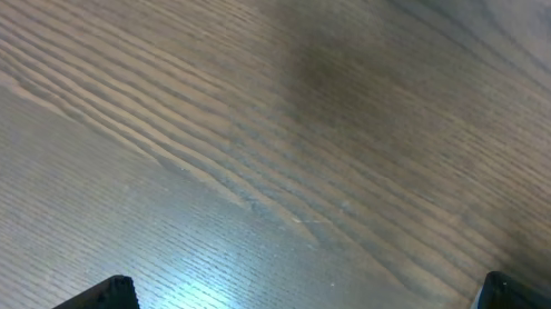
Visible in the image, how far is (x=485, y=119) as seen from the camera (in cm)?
28.3

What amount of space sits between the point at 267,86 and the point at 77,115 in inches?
5.97

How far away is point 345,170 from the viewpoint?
28.4 cm

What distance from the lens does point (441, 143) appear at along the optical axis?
283mm

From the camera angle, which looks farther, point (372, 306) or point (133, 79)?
point (133, 79)

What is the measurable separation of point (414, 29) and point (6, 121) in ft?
1.094

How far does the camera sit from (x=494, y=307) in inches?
3.10

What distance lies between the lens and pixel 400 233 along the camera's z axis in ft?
0.914

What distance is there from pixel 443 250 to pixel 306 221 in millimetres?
112

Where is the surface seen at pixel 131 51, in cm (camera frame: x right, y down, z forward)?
(-11.4, -8.2, 29.7)

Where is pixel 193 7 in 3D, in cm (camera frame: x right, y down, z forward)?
(-6.6, -11.8, 29.8)

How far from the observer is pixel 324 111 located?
0.945ft

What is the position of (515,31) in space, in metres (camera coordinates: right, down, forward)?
(0.199, -0.102, 0.286)

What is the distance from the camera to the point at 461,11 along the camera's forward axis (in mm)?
289

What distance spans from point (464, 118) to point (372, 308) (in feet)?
0.556

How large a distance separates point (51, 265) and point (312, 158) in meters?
0.218

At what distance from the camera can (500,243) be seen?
0.275 m

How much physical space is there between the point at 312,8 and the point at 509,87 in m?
0.174

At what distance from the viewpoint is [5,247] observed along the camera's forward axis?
28.9 centimetres

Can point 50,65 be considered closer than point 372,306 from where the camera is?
No
